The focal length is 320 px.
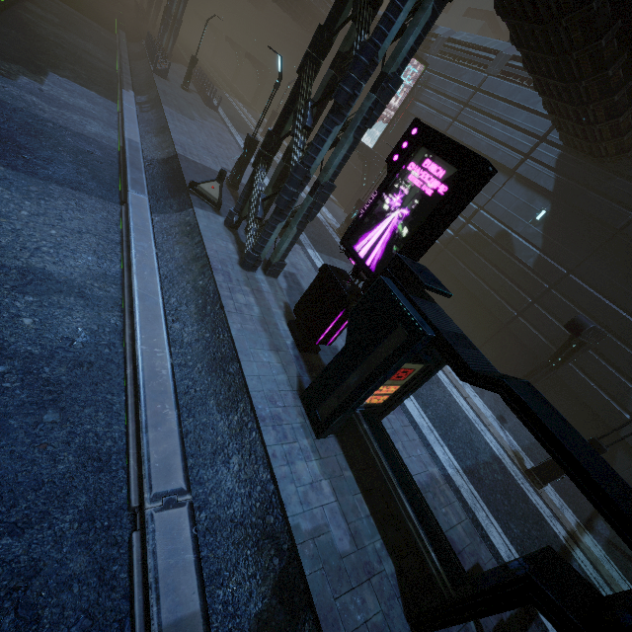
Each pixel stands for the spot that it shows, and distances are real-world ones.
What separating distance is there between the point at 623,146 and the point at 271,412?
17720 millimetres

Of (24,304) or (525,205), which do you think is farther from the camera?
(525,205)

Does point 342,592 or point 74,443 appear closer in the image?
point 342,592

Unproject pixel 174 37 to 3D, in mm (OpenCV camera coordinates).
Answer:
(-13930, -27422, 31062)

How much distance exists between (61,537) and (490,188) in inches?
872

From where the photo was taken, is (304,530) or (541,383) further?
(541,383)

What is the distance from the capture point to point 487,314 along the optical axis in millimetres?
17438

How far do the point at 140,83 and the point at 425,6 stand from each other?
24107mm

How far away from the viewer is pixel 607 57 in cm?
952

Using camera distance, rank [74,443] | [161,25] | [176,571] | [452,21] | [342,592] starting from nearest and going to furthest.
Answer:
[176,571] < [342,592] < [74,443] < [161,25] < [452,21]

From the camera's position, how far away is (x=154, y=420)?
5.60 m

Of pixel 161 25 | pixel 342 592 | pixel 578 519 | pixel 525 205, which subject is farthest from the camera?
pixel 161 25

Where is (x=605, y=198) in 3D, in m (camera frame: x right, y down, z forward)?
(13.05, -5.27, 14.23)

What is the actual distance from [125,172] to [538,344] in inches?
759

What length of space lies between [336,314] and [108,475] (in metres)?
5.49

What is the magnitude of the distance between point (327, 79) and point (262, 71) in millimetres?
41540

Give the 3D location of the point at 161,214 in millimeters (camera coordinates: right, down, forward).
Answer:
(-5731, -3754, 11719)

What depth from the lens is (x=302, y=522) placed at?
5.38 m

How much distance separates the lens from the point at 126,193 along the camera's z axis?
1062 centimetres

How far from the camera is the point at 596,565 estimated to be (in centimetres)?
938

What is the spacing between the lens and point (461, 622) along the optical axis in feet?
15.0

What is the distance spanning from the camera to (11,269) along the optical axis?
22.9ft

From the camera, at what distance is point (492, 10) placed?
115 ft
